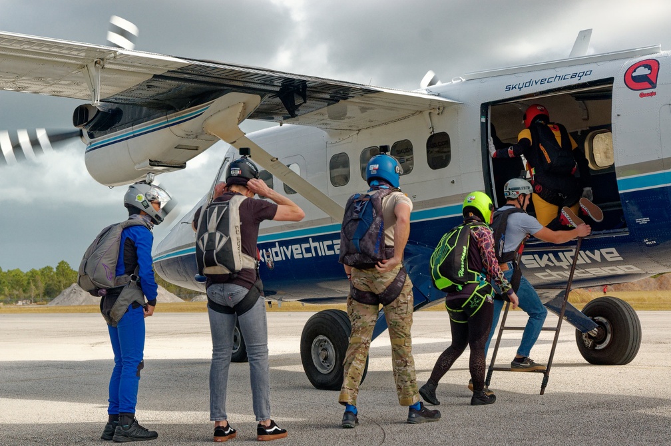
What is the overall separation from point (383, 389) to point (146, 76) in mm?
4503

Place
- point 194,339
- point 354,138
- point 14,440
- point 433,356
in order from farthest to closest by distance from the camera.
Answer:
1. point 194,339
2. point 433,356
3. point 354,138
4. point 14,440

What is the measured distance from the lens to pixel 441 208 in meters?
8.86

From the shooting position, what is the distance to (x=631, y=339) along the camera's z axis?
988 centimetres

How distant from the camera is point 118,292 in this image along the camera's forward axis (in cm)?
599

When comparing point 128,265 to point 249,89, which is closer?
point 128,265

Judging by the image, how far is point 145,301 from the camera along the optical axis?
600cm

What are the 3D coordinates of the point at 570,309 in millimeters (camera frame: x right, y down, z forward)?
(3139, 1153, 9531)

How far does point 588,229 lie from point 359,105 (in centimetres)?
328

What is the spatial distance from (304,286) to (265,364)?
530cm

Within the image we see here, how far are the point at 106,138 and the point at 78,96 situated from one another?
1.42m

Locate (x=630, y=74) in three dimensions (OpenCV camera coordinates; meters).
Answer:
(3.11, -1.56, 7.50)

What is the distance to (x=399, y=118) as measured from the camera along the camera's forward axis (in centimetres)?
952

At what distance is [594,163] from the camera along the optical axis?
896 centimetres

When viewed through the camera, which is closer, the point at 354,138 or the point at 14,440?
the point at 14,440

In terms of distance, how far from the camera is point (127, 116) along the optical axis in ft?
31.8

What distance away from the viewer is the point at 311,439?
554 cm

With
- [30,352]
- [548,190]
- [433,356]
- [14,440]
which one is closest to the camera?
[14,440]

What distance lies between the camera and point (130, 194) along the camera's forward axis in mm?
6273

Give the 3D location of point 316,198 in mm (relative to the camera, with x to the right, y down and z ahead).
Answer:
(-246, -315, 9242)

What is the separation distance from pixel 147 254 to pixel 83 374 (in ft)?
19.1

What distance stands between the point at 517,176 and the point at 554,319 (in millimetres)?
15081

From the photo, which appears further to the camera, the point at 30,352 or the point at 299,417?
the point at 30,352
